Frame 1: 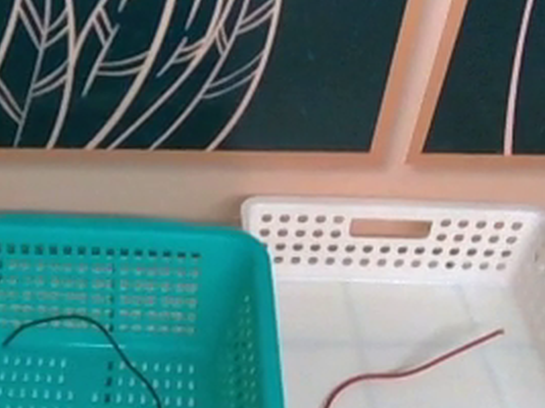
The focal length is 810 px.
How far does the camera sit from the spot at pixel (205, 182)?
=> Looks like 67.5 cm.
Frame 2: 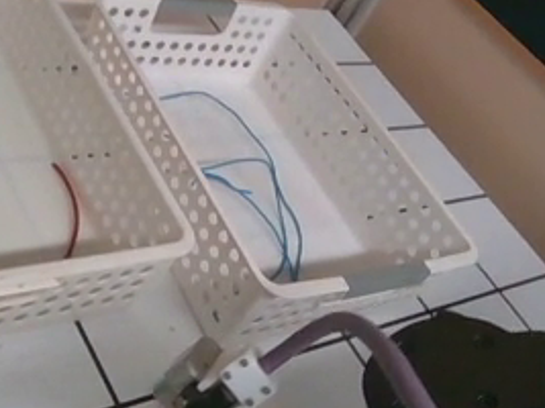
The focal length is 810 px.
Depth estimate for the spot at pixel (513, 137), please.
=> 89.0 cm from the camera.
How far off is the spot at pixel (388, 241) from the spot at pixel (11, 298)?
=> They're about 34.4 cm apart.
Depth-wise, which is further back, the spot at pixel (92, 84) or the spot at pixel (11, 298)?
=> The spot at pixel (92, 84), it's more distant.
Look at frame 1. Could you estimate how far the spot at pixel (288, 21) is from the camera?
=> Looks like 58.7 cm.
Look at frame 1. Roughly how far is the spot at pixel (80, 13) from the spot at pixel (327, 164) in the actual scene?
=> Straight line: 23.8 cm.
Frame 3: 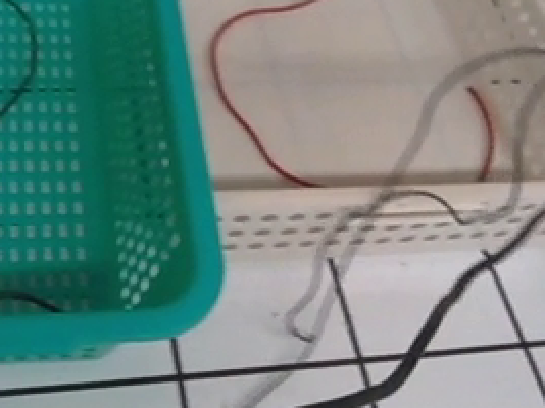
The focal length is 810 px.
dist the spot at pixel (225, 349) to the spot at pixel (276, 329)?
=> It comes to 3.2 cm.
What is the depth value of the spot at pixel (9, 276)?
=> I'd estimate 41.7 cm.
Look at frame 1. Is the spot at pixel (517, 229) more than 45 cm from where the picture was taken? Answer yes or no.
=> Yes
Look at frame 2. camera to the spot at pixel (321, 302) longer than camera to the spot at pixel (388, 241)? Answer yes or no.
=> No
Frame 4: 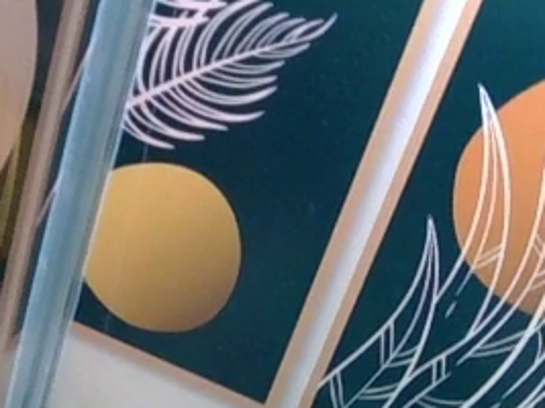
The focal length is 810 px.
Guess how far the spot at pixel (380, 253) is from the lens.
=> I'd say 74.0 cm.
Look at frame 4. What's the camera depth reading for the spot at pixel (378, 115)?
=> 70.3 cm or so.
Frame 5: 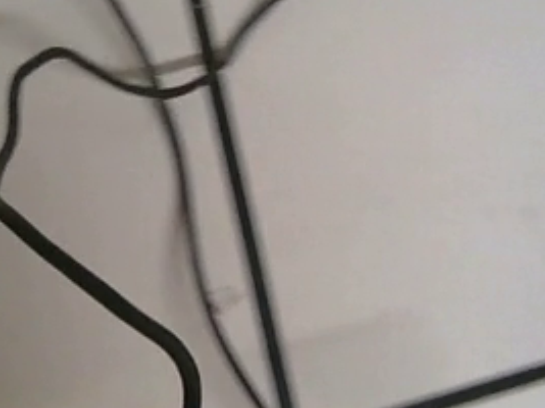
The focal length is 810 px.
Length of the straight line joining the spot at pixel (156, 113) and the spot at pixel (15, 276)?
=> My estimate is 4.0 cm.
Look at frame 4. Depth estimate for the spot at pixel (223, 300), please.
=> I'd estimate 78.7 cm.
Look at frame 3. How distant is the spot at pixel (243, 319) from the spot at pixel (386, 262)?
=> Around 9.8 cm.
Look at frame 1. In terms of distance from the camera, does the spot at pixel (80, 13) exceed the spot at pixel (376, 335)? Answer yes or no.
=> No
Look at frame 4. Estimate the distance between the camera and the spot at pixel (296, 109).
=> Estimated at 71.6 cm.
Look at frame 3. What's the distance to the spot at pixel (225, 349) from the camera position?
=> About 42.7 cm.
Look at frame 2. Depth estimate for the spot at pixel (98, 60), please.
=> Somewhere near 60.9 cm.
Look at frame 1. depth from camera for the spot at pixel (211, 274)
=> The depth is 60.1 cm.
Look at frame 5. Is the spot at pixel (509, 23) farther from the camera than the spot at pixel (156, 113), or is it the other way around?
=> I think the spot at pixel (509, 23).
